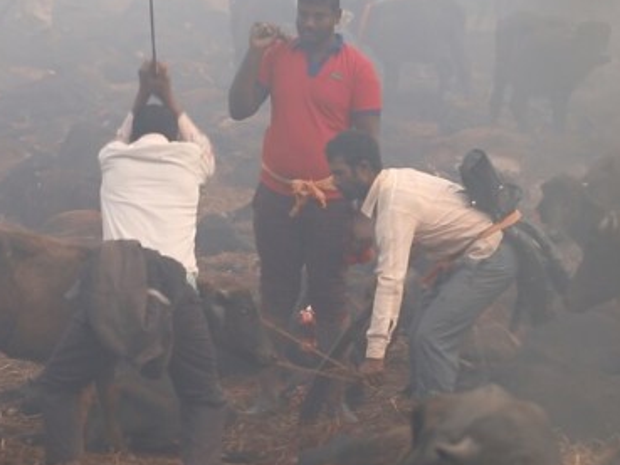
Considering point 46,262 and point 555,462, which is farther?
point 46,262

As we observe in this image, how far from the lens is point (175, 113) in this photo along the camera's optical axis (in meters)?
8.09

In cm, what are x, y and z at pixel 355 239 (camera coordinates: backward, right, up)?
(-894, 28, -4)

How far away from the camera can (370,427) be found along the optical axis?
28.6 ft

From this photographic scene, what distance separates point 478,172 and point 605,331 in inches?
107

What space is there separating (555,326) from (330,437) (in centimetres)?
238

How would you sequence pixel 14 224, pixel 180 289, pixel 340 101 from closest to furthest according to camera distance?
pixel 180 289 < pixel 340 101 < pixel 14 224

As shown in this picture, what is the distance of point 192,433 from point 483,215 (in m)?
2.04

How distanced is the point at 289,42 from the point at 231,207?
790cm

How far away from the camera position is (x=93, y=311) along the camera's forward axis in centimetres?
736

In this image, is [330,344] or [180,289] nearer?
[180,289]

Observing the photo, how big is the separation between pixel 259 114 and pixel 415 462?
18565mm

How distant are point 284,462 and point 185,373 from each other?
101 cm

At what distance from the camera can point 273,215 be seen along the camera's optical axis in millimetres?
9147

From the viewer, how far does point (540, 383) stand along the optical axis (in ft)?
30.0

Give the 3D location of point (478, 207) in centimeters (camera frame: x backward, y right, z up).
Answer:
(-811, 93, 14)

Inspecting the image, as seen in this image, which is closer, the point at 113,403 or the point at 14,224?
the point at 113,403

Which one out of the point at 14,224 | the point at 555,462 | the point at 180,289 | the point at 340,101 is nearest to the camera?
the point at 555,462

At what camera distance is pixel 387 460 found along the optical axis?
23.0 feet

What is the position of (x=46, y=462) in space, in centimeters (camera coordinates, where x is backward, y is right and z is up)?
(-775, -140, -123)

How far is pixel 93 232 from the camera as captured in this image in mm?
13828

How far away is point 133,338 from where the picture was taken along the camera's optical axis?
7.30 meters

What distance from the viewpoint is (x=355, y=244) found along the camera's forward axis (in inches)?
353
